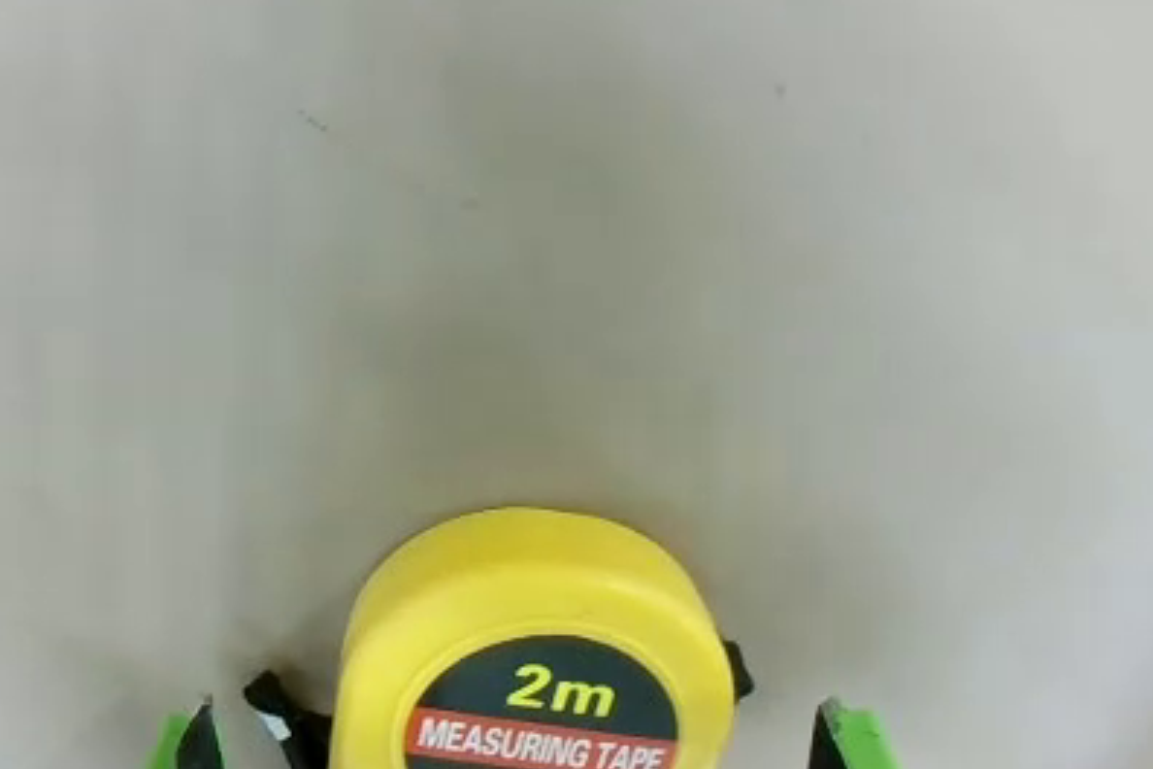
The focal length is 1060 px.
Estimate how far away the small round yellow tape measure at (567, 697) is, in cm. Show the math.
True size ≈ 5.5 cm
Edges: (341, 666), (728, 719)
Apparent size = sqrt((728 - 341)^2 + (719 - 666)^2) = 391 px
Distance from the camera = focal length * true size / apparent size = 1060 * 5.5 / 391 = 14.9 cm
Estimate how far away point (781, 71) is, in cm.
13.4
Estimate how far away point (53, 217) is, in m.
0.135
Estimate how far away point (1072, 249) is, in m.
0.145
